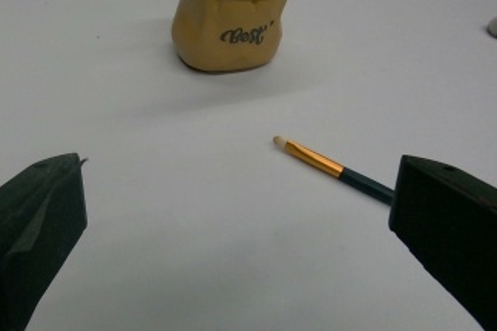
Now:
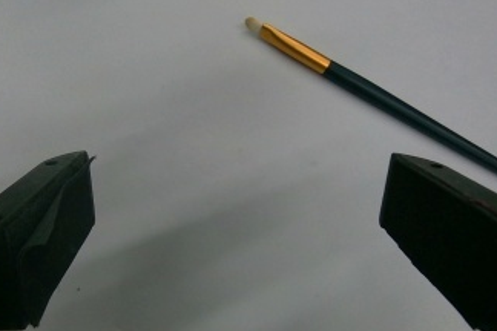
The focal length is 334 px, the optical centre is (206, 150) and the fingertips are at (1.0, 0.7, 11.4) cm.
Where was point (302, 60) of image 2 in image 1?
[320, 167]
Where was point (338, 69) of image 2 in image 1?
[351, 174]
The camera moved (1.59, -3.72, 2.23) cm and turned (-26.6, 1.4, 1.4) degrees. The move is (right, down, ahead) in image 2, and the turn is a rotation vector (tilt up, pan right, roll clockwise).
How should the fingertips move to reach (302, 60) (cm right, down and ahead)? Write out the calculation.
Same point in image 1: (320, 167)
Lens distortion: small
With the camera's turn undone = (320, 167) rotated by (26.6, -1.4, -1.4) degrees = (319, 1)
Parallax in y = 1 − 60 = -59 px
Pixels from centre = 1 − 150 = -149 px
Depth = (focal length × move down − pixels from centre × move ahead) / parallax = (334 × (-3.72) − (-149) × 2.23) / (-59) = (-1242.48 − (-332.27)) / (-59) = -910.21 / (-59) = 15.4 cm
Right of the camera = (x − centre x) × depth / focal length = (302 − 206) × 15.4 / 334 = 4.4 cm
Down from the camera = (y − centre y) × depth / focal length = (60 − 150) × 15.4 / 334 = -4.1 cm
From the fingertips = (right, down, depth) − fingertips = (4.4, -4.1, 15.4) − (1.0, 0.7, 11.4) = (3.4, -4.8, 4.0) cm
Would closing now pinch that exact spot? no
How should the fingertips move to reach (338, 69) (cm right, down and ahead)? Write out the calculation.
Same point in image 1: (351, 174)
Lens distortion: small
With the camera's turn undone = (351, 174) rotated by (26.6, -1.4, -1.4) degrees = (351, 8)
Parallax in y = 8 − 69 = -61 px
Pixels from centre = 8 − 150 = -142 px
Depth = (focal length × move down − pixels from centre × move ahead) / parallax = (334 × (-3.72) − (-142) × 2.23) / (-61) = (-1242.48 − (-316.66)) / (-61) = -925.82 / (-61) = 15.2 cm
Right of the camera = (x − centre x) × depth / focal length = (338 − 206) × 15.2 / 334 = 6.0 cm
Down from the camera = (y − centre y) × depth / focal length = (69 − 150) × 15.2 / 334 = -3.7 cm
From the fingertips = (right, down, depth) − fingertips = (6.0, -3.7, 15.2) − (1.0, 0.7, 11.4) = (5.0, -4.4, 3.8) cm
Would closing now pinch that exact spot? no
